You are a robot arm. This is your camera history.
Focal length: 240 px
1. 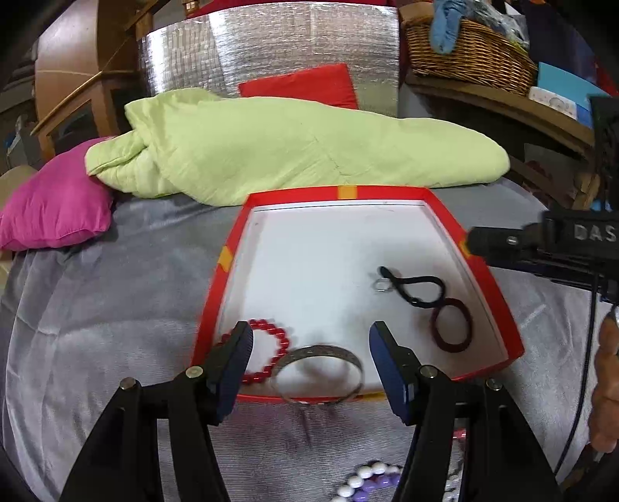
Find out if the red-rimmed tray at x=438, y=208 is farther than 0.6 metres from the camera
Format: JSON {"result": false}
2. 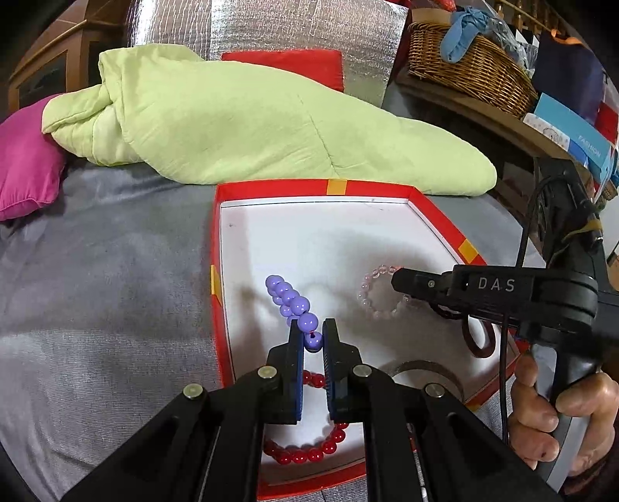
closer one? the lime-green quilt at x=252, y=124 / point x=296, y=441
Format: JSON {"result": "point x=296, y=441"}
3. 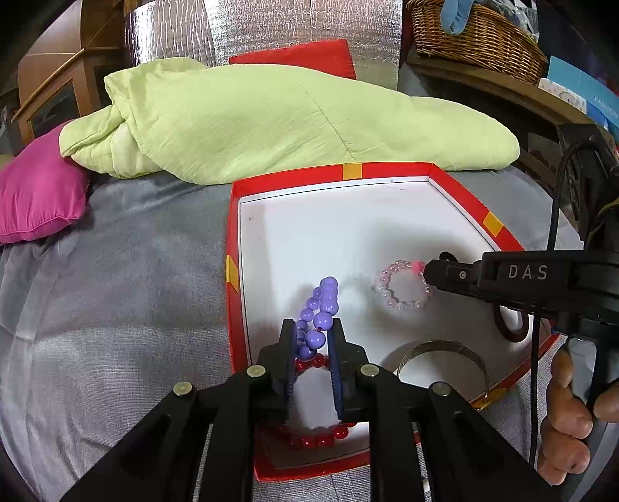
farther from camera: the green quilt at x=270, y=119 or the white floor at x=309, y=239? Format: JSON {"result": "green quilt"}
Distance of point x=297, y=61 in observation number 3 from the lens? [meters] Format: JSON {"result_m": 0.565}
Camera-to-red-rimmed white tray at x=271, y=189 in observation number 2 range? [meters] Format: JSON {"result_m": 0.253}
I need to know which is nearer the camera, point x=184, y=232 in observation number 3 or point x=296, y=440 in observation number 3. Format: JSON {"result": "point x=296, y=440 in observation number 3"}
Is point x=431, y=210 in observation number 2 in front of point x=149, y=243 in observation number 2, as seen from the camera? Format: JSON {"result": false}
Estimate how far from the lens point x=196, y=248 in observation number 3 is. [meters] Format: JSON {"result_m": 0.222}
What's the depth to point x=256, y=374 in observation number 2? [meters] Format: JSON {"result_m": 0.075}
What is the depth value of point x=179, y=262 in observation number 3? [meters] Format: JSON {"result_m": 0.211}
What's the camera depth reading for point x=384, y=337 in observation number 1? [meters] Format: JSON {"result_m": 0.098}
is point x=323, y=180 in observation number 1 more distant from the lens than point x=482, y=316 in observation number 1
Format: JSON {"result": true}
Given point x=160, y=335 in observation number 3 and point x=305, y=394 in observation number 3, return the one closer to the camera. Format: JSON {"result": "point x=305, y=394 in observation number 3"}
